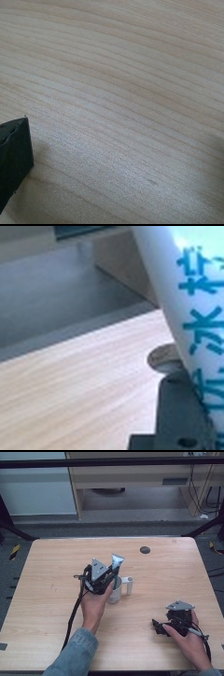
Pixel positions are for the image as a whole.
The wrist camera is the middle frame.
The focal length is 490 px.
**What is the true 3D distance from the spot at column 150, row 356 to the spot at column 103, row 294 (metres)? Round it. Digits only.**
1.61

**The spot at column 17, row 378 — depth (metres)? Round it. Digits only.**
0.41

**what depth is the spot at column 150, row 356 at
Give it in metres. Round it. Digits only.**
0.42

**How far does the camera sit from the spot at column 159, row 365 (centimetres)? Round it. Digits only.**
41

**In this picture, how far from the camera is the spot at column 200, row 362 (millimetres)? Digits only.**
88

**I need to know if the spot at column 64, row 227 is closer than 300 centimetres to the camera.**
yes

